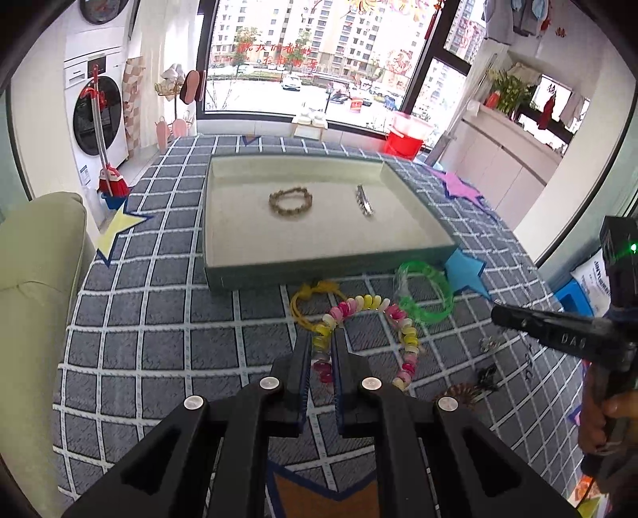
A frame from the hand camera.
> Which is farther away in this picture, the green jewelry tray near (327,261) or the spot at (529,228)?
spot at (529,228)
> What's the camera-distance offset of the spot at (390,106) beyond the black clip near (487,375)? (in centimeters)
156.9
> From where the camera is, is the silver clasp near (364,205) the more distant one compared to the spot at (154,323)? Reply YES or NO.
YES.
